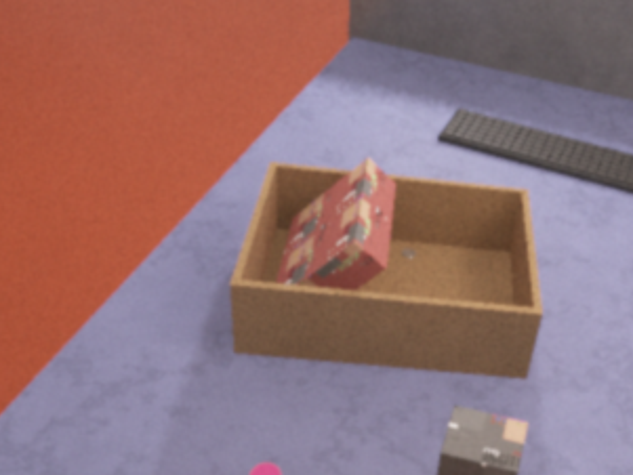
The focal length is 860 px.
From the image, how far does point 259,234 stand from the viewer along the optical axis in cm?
124.0

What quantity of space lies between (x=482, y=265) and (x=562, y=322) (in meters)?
0.167

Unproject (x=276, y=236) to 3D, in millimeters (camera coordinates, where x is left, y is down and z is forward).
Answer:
(62, -1, 1392)

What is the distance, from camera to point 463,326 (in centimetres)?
110.1

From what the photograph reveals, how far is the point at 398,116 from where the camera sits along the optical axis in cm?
173.6

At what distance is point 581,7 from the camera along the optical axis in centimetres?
178.6

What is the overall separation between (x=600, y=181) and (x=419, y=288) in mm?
488

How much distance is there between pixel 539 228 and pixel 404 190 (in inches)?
10.65

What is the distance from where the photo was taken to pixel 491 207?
52.30 inches

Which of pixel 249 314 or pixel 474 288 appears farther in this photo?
pixel 474 288

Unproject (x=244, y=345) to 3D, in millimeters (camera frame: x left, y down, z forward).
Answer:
(94, 145, 1168)

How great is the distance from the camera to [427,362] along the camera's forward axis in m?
1.146

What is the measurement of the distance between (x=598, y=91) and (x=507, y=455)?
4.208ft

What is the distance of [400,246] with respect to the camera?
137.8 cm

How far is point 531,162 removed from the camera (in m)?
1.595
